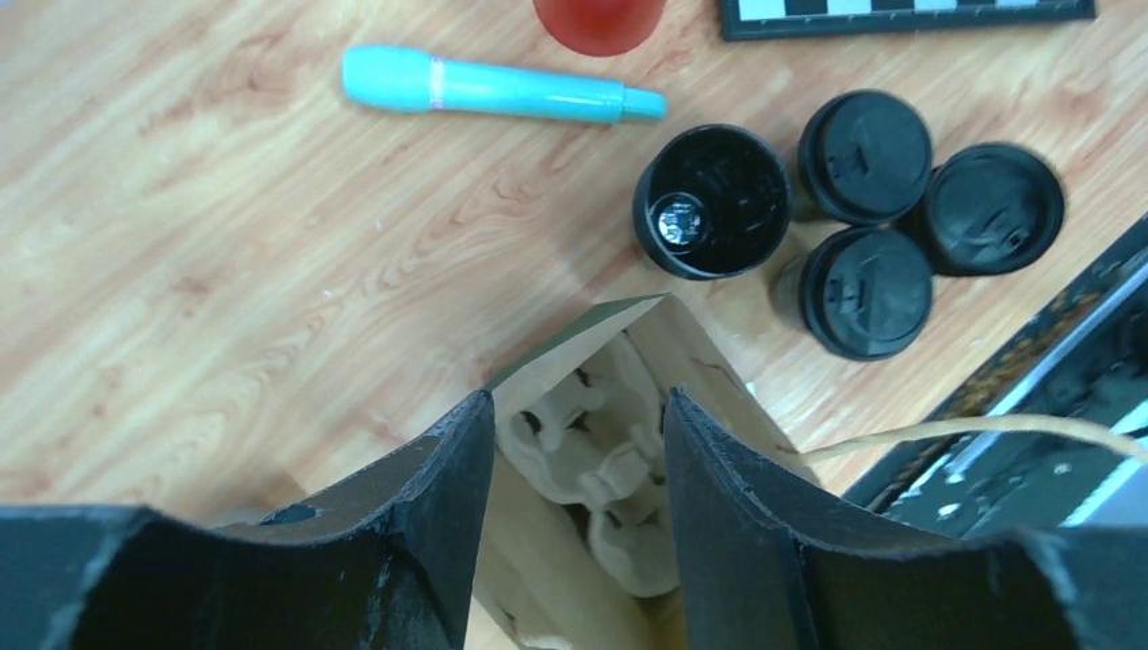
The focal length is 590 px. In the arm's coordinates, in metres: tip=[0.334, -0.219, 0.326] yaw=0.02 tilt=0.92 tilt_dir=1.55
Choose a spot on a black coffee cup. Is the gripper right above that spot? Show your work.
Black coffee cup: pixel (715, 192)
Going straight down, the gripper lands at: (558, 363)
Gap right in the picture ≈ 0.106 m
Gap up in the picture ≈ 0.122 m
Picture right, in the arm's axes = (cos(yaw), sin(yaw)) = (cos(0.02), sin(0.02)) = (1.000, 0.020)
Picture up, in the arm's axes = (-sin(yaw), cos(yaw)) = (-0.020, 1.000)
Move = gap right × picture right + gap up × picture up = 0.106 × (1.000, 0.020) + 0.122 × (-0.020, 1.000) = (0.104, 0.124) m
Target = tip + move = (0.334, -0.219) + (0.104, 0.124) = (0.438, -0.095) m
Length of the move = √(0.104² + 0.124²) = 0.162 m
Lined up (within 0.02 m)? 0.162 ≥ 0.02, so no
